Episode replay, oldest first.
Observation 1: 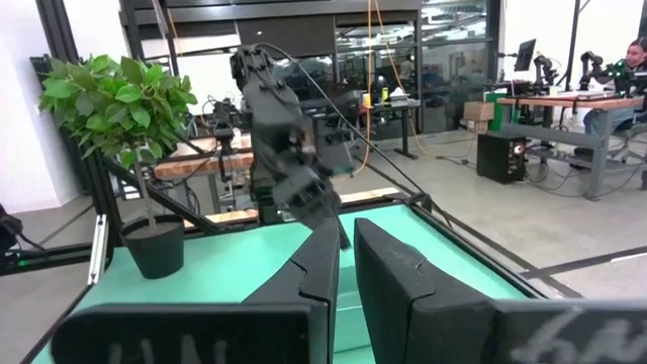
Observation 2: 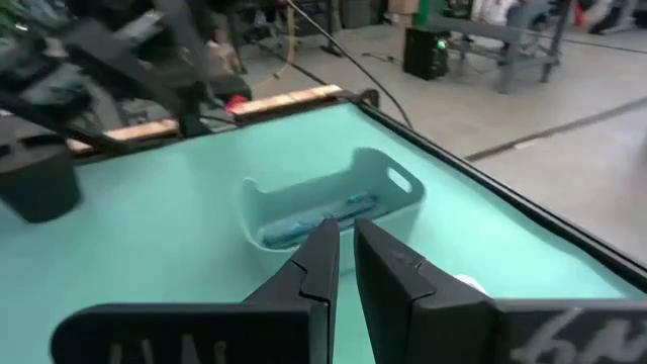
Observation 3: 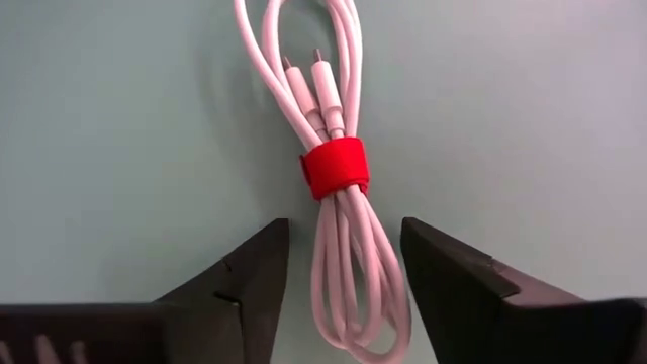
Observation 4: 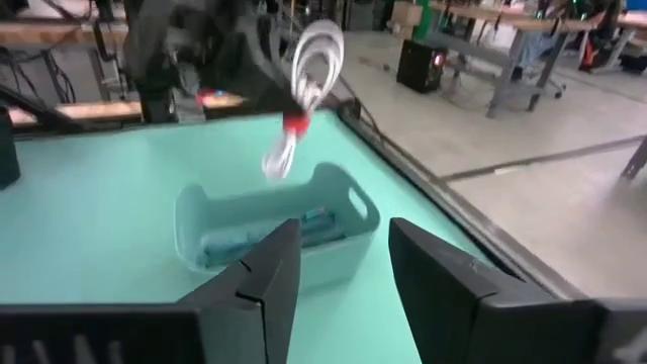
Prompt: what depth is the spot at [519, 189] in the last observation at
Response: about 1.98 m

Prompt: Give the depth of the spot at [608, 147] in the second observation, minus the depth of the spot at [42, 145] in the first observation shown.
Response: -1.17 m

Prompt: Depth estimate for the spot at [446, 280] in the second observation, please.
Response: about 0.07 m

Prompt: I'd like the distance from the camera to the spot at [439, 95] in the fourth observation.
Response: about 3.22 m

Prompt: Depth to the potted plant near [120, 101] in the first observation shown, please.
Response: about 0.49 m

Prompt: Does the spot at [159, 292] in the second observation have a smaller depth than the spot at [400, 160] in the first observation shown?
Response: yes

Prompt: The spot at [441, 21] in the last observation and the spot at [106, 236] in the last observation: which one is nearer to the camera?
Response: the spot at [106, 236] in the last observation

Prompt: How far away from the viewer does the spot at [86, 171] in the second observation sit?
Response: about 0.55 m

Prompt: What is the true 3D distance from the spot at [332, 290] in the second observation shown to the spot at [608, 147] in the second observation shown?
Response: about 2.69 m

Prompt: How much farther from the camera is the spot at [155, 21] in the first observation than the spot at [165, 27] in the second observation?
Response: 3.34 m

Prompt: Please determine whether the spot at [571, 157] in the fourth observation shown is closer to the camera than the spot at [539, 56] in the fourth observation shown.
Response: yes

